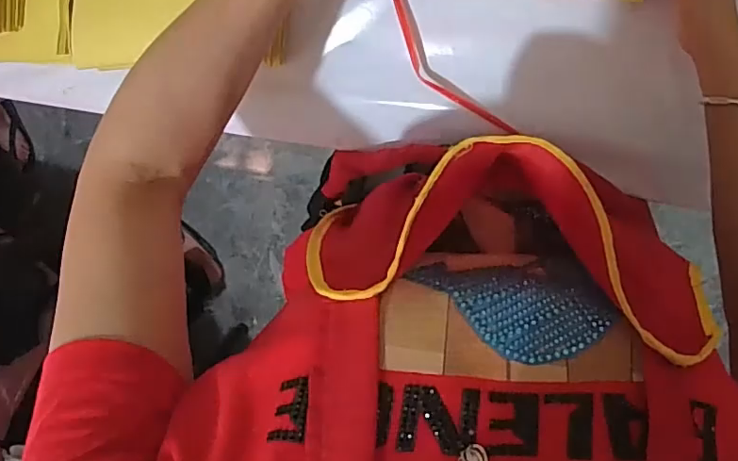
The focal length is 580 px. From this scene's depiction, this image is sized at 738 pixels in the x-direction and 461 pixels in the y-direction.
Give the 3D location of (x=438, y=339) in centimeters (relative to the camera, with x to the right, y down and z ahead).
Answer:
(2.6, 4.2, 21.7)

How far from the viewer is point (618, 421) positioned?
0.630ft

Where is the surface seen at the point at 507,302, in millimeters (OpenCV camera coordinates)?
(55, 29, 228)

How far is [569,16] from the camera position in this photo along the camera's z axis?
1.323 ft

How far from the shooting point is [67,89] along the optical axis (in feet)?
1.67

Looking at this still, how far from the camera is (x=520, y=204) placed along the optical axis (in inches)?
12.81

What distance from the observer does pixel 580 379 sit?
20.5cm

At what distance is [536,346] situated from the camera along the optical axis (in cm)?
21.5

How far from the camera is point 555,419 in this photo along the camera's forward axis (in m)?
0.20

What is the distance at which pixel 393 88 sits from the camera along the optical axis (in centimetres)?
43.1

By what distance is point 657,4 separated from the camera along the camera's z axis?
385 millimetres

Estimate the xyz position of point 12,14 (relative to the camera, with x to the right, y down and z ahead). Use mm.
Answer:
(-317, -179, 414)
